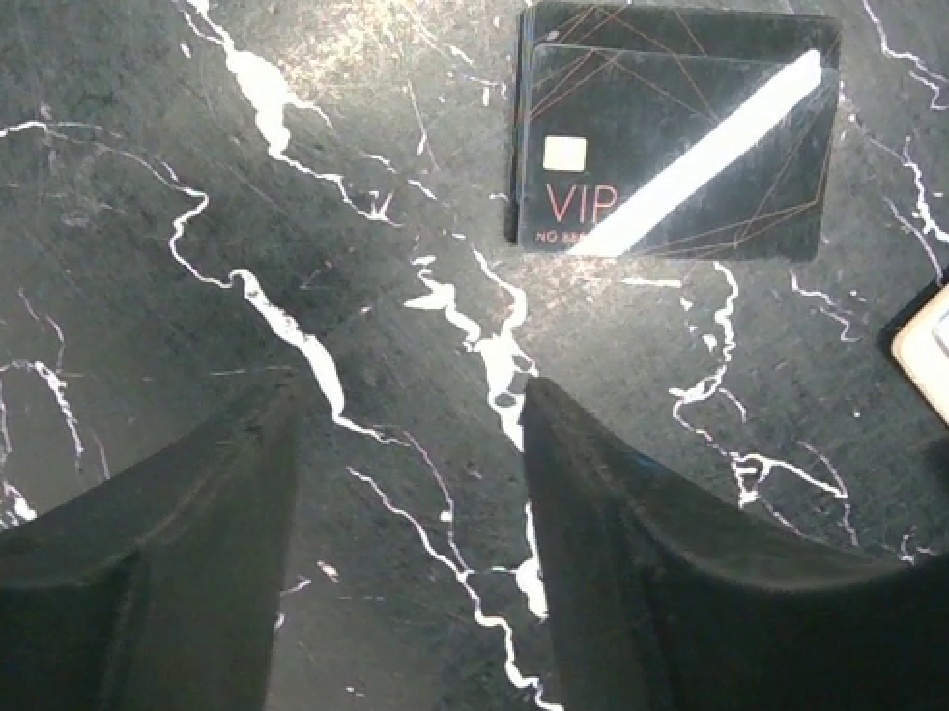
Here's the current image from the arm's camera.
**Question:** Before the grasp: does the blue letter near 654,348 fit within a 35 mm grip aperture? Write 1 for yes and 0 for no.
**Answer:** I can't see the blue letter here.

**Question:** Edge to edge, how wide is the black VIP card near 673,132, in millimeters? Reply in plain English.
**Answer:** Somewhere near 88 mm.

